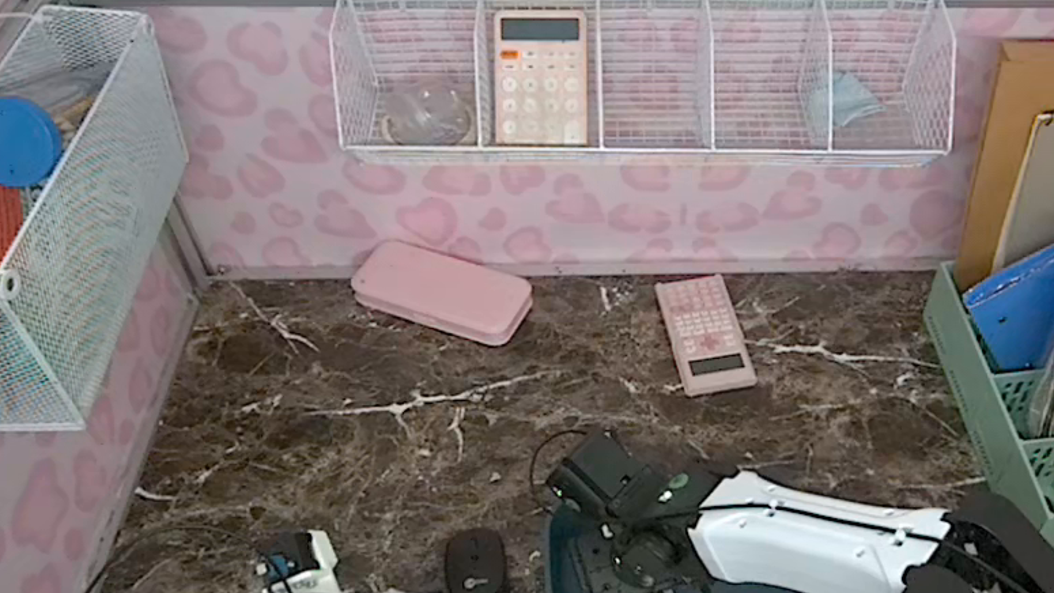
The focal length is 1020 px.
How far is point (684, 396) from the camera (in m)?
1.110
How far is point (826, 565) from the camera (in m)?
0.609
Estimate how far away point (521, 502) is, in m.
1.029
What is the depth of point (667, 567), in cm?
70.9
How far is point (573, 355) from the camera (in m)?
1.153
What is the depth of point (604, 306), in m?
1.197
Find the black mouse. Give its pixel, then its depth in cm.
(476, 561), 95.7 cm
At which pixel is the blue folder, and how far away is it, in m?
(1011, 316), 1.021 m
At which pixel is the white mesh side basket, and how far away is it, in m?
(31, 350), 0.746 m
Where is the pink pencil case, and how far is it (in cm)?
(415, 283), 120.0 cm
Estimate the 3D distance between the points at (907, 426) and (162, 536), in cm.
77.0
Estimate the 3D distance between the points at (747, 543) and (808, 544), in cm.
4.2
